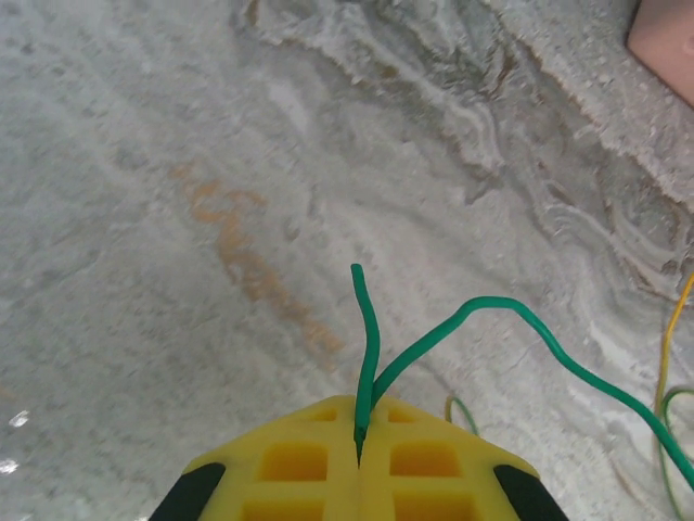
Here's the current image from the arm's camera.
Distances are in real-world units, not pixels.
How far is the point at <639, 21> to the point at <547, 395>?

approx 15.4 cm

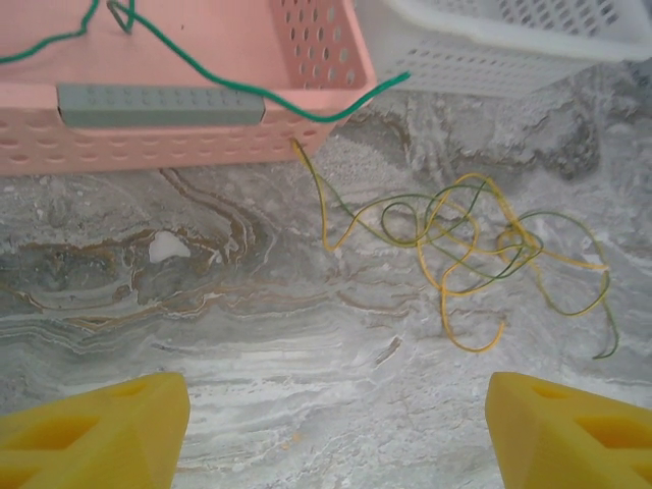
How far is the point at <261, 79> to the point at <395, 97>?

approx 11.5 cm

